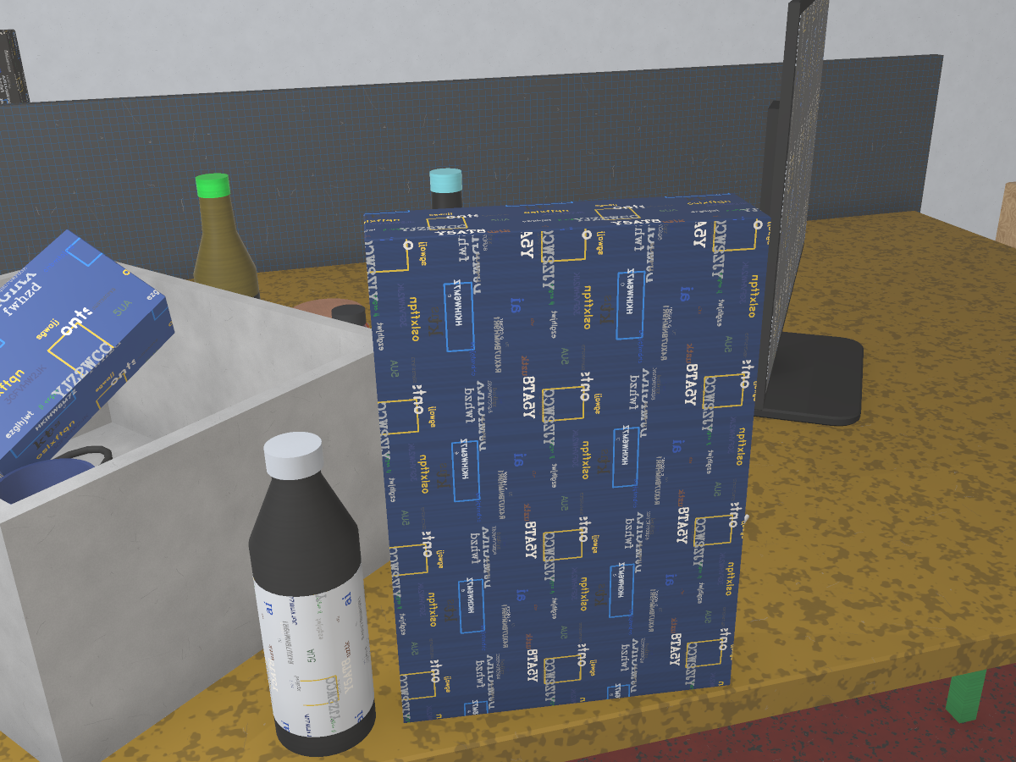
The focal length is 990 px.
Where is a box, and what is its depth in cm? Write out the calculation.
Location: (565, 444)
Edge pixels: (383, 468), (750, 446)
Apparent size = √((750 − 383)² + (468 − 446)²) = 368 px
Real size ≈ 20.2 cm
Distance = focal length × real size / apparent size = 990 × 20.2 / 368 = 54.3 cm
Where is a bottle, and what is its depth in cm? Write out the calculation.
Location: (311, 604)
Edge pixels: (257, 600), (363, 587)
Apparent size = √((363 − 257)² + (600 − 587)²) = 107 px
Real size ≈ 5.7 cm
Distance = focal length × real size / apparent size = 990 × 5.7 / 107 = 52.7 cm
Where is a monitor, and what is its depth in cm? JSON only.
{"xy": [803, 360], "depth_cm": 106.4}
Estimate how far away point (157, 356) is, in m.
0.885
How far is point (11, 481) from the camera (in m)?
0.697
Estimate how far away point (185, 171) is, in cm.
135.0
